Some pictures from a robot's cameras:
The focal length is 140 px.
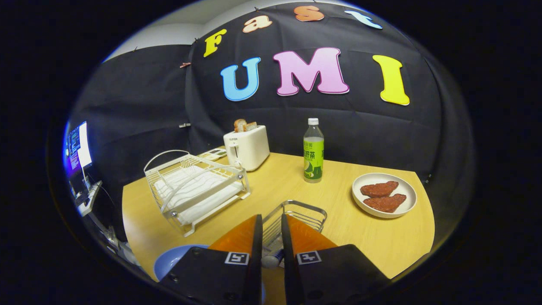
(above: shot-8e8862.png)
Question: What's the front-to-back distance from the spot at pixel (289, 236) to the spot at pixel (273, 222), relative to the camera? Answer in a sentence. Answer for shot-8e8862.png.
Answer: It's 16.8 centimeters farther away.

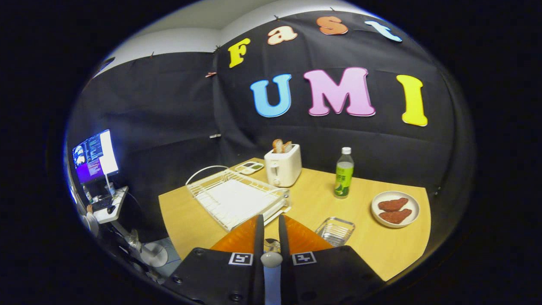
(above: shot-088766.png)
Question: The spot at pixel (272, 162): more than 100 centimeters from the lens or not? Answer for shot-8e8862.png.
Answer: No

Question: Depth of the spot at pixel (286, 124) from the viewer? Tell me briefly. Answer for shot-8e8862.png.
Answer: Maybe 67.4 centimeters.

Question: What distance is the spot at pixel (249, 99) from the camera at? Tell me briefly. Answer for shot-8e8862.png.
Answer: About 72.2 centimeters.

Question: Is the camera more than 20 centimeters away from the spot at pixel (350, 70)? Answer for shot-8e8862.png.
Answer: Yes

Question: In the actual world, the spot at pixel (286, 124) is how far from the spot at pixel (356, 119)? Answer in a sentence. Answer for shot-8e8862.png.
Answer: I'd say 33.3 centimeters.

